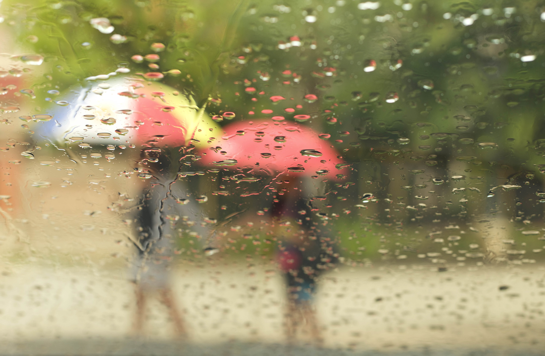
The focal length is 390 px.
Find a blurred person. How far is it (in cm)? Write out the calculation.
Location: (160, 233)
Endpoints: (140, 333), (165, 148)
Span in pixels = √((165 − 140)² + (333 − 148)²) = 187 px
True span ≈ 138.6 cm
Depth = focal length × true span ÷ span in pixels = 390 × 138.6 ÷ 187 = 289.1 cm
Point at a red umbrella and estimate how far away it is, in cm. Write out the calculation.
Location: (275, 149)
Endpoints: (213, 144), (345, 165)
Span in pixels = √((345 − 213)² + (165 − 144)²) = 134 px
True span ≈ 96.8 cm
Depth = focal length × true span ÷ span in pixels = 390 × 96.8 ÷ 134 = 281.7 cm
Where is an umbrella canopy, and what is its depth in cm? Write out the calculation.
Location: (126, 116)
Endpoints: (28, 118), (214, 123)
Span in pixels = √((214 − 28)² + (123 − 118)²) = 186 px
True span ≈ 131.0 cm
Depth = focal length × true span ÷ span in pixels = 390 × 131.0 ÷ 186 = 274.7 cm
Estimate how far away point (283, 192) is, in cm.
289.3
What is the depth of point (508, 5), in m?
2.493
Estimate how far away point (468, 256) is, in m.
2.867
